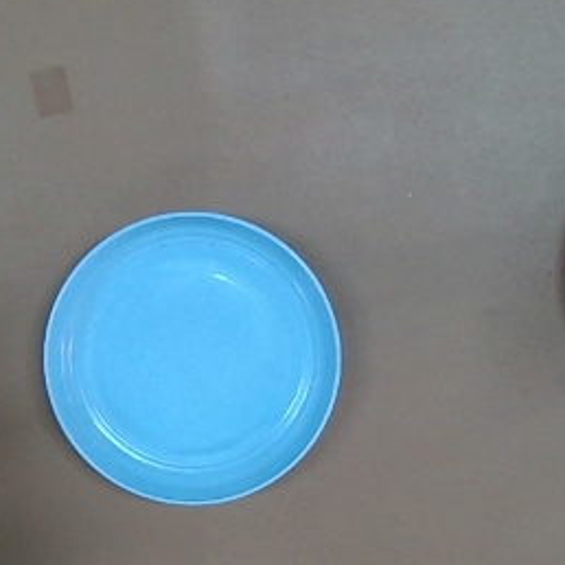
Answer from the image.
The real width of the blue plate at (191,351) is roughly 20.0 centimeters.
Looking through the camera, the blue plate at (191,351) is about 58.5 centimeters away.
